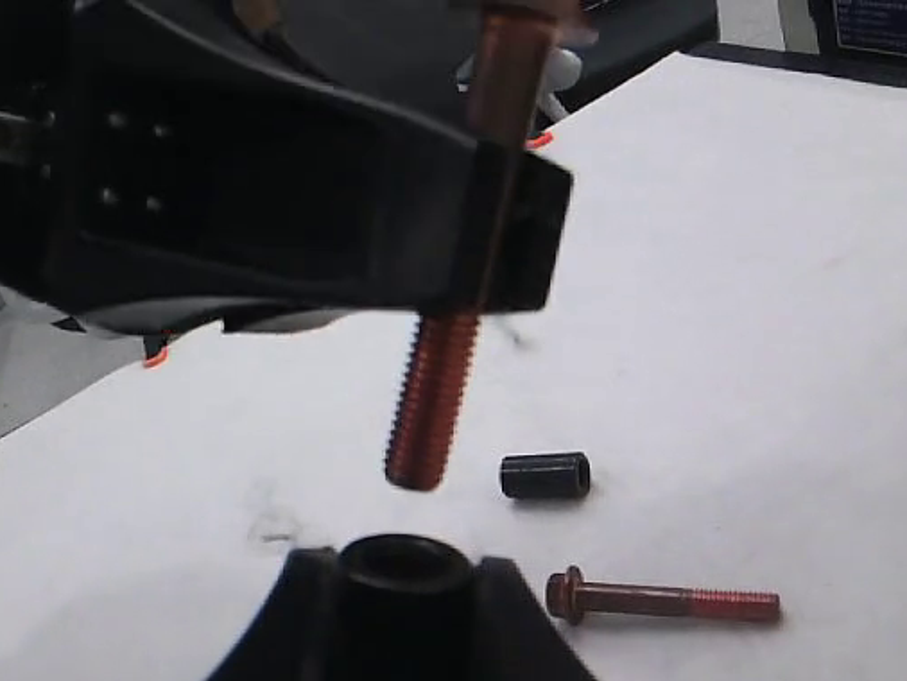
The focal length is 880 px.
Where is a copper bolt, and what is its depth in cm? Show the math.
Pixel: (572, 595)
Opposite edges: (545, 594), (778, 594)
Span in pixels = 778 − 545 = 233 px
True span ≈ 7.3 cm
Distance from the camera = focal length × true span ÷ span in pixels = 880 × 7.3 ÷ 233 = 27.6 cm
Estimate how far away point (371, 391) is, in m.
0.478
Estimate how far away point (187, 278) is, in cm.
10.8
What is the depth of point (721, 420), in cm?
35.2
